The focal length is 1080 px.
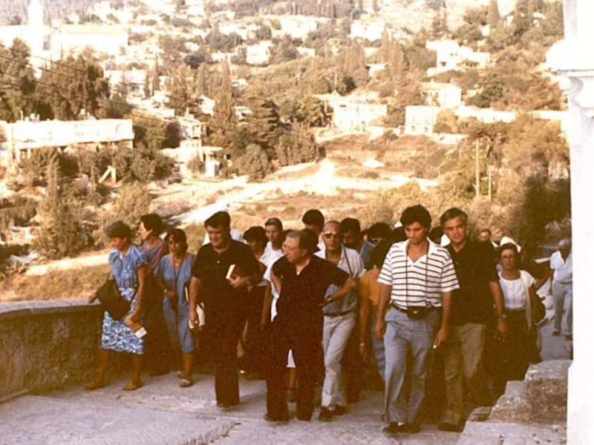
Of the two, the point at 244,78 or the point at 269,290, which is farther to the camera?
the point at 244,78

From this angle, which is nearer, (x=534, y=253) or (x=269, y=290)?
(x=269, y=290)

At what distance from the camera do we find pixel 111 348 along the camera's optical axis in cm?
835

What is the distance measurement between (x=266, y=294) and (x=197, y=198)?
2272cm

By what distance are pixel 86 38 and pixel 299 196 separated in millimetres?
8686

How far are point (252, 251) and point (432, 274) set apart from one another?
5.66ft

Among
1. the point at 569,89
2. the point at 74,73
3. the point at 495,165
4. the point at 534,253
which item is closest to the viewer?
the point at 569,89

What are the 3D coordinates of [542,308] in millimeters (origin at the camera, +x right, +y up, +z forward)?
(1979, -698, 8688)

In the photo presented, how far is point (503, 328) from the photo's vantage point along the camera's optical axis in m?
7.46

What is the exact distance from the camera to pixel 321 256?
7744 millimetres

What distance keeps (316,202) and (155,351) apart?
66.2ft

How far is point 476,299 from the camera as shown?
274 inches

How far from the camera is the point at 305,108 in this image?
30081mm

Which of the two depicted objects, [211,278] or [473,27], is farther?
[473,27]

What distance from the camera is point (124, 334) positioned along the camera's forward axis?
326 inches

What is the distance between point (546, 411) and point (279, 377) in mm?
2056

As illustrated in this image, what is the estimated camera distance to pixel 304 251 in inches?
277

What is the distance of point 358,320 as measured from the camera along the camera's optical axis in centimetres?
749

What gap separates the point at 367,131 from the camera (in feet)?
95.8

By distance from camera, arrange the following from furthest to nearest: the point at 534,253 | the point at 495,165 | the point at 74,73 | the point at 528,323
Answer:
the point at 74,73 → the point at 495,165 → the point at 534,253 → the point at 528,323

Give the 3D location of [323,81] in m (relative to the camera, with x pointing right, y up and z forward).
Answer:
(0.76, 4.05, 31.19)

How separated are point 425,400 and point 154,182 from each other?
23.8 meters

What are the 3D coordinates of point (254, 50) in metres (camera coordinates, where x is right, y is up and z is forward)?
(-1.31, 5.29, 33.36)
